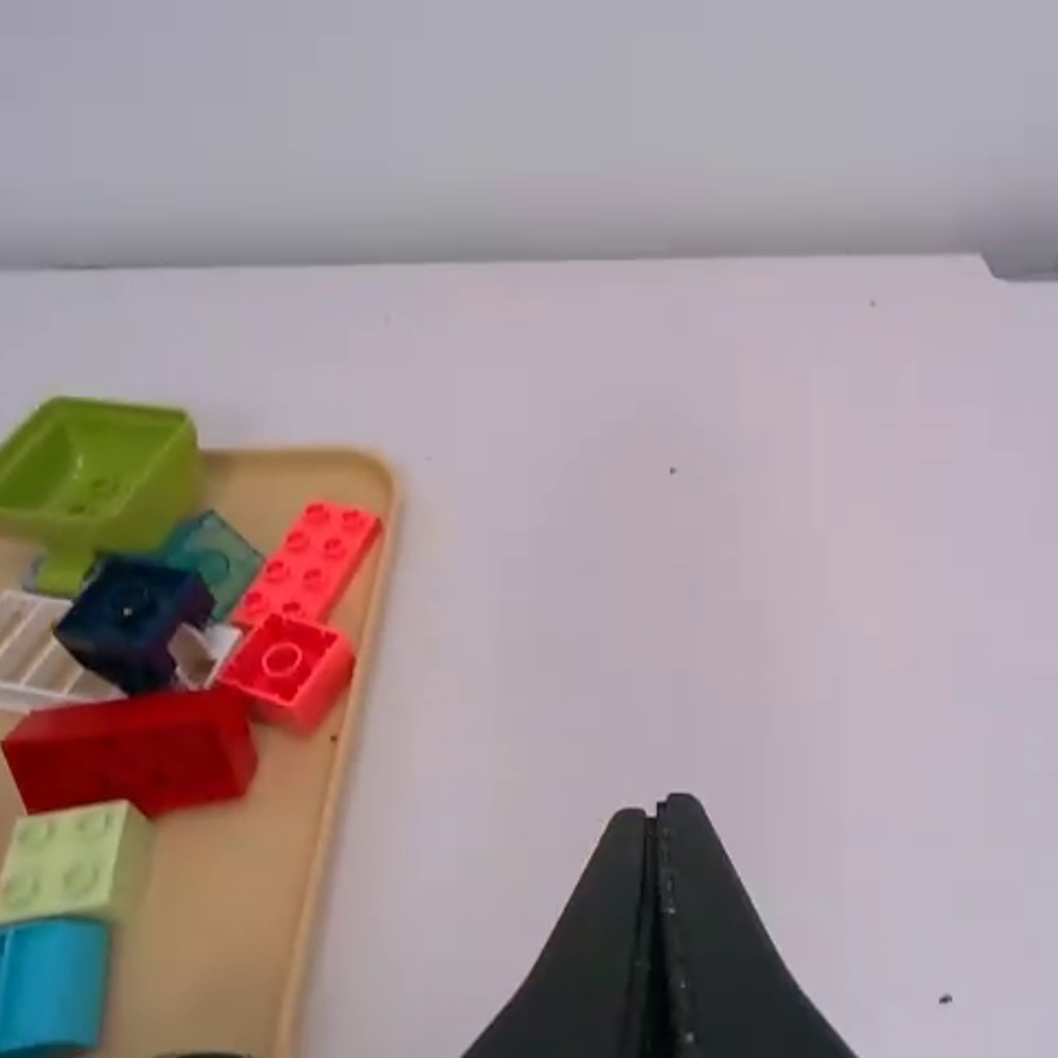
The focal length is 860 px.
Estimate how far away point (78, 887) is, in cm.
24.2
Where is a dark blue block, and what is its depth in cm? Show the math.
Pixel: (133, 618)
Endpoints: (103, 677), (165, 565)
Span in pixels = √((165 - 103)² + (677 - 565)²) = 128 px
True span ≈ 3.9 cm
Depth = focal length × true span / span in pixels = 860 × 3.9 / 128 = 26.2 cm
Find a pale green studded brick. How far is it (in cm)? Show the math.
Pixel: (65, 862)
Endpoints: (68, 811), (71, 914)
Span in pixels = √((71 - 68)² + (914 - 811)²) = 103 px
True span ≈ 3.1 cm
Depth = focal length × true span / span in pixels = 860 × 3.1 / 103 = 25.9 cm
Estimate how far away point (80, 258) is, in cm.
51.8
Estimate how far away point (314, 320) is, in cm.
46.3
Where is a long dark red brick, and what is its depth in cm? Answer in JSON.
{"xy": [133, 748], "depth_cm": 26.1}
